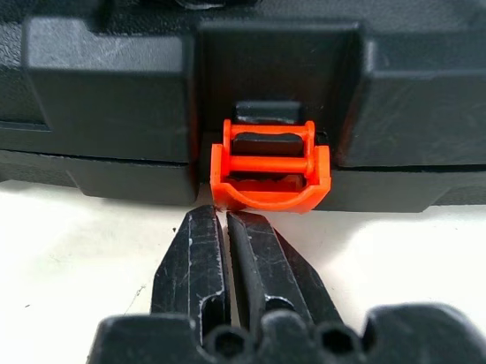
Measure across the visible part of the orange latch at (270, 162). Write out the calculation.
Physical size ≈ 2.1 cm
Endpoints: (270, 210), (271, 126)
Apparent size = √((271 - 270)² + (210 - 126)²) = 84 px
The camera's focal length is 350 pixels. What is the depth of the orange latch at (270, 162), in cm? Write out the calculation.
Depth = focal length · physical size / apparent size = 350 · 2.1 / 84 = 8.8 cm
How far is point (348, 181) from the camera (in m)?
0.096
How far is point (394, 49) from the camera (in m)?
0.071
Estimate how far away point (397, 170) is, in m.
0.091
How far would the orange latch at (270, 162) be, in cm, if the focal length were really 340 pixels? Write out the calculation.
Depth = focal length · physical size / apparent size = 340 · 2.1 / 84 = 8.5 cm
